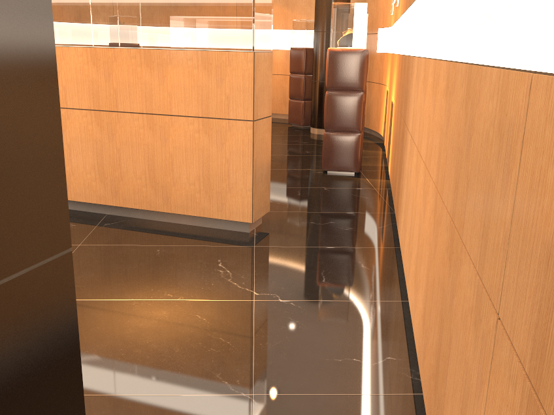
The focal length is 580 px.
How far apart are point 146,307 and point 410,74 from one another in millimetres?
2555

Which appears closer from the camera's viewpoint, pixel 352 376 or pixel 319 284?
pixel 352 376

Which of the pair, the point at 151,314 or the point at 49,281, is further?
the point at 151,314

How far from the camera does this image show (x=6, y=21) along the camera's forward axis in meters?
1.31

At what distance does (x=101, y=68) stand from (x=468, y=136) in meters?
3.81

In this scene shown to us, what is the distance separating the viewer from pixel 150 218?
511 centimetres

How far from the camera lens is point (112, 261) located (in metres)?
4.11

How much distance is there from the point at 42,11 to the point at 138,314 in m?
2.19

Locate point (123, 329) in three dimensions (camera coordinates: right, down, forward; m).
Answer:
(-0.83, 0.66, 3.13)

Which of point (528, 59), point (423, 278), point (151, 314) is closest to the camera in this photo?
point (528, 59)

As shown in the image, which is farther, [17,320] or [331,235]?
[331,235]

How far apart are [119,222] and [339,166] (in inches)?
121

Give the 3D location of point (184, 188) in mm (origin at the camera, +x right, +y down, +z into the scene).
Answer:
(-772, -160, 4854)

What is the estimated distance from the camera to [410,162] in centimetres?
381

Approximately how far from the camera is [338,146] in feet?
23.1

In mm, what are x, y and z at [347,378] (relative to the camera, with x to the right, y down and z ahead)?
(330, 802, 2702)

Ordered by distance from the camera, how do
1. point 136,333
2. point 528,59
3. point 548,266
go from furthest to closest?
1. point 136,333
2. point 528,59
3. point 548,266

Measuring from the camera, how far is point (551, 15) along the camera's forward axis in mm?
1036

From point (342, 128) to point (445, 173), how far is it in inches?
193

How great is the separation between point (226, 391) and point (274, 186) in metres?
4.00

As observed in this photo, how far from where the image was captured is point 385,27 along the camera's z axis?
970 cm

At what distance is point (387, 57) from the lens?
9440mm

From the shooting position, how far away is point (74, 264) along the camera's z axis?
4036 millimetres
